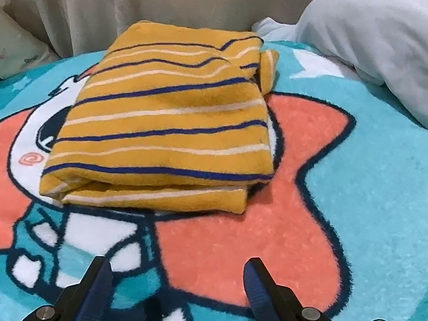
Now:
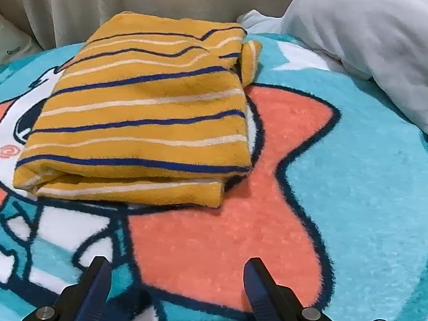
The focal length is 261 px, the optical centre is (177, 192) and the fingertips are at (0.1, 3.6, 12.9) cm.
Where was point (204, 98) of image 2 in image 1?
[227, 108]
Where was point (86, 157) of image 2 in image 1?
[114, 166]
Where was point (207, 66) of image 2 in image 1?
[230, 77]
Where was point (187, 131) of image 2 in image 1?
[212, 140]
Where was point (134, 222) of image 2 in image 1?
[161, 228]
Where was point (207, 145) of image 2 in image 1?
[231, 153]
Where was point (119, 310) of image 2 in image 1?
[147, 313]
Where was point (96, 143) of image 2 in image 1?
[123, 152]
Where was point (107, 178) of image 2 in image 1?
[135, 186]
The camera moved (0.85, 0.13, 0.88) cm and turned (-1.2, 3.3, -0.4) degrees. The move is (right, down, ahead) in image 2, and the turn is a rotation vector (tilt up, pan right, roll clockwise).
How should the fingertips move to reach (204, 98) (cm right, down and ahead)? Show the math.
Match in image 1: (227, 108)
Lens distortion: small
Without the rotation = (227, 108) rotated by (1.2, -3.3, 0.4) degrees = (212, 103)
Disparity in x = 212 - 204 = 8 px, too small to triangulate
Estimated depth ≈ 19.0 cm
Right of the camera ≈ 2.0 cm
Down from the camera ≈ -7.2 cm
From the fingertips = (right, down, depth) - fingertips = (2.0, -7.2, 19.0) - (0.1, 3.6, 12.9) = (1.9, -10.8, 6.1) cm
Between the fingers? no
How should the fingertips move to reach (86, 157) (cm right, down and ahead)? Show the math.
Match in image 1: (114, 166)
Lens distortion: too large to triangulate
Estimated depth ≈ 19.7 cm
Right of the camera ≈ -7.2 cm
Down from the camera ≈ -2.7 cm
From the fingertips = (right, down, depth) - fingertips = (-7.2, -2.7, 19.7) - (0.1, 3.6, 12.9) = (-7.3, -6.3, 6.8) cm
Between the fingers? no
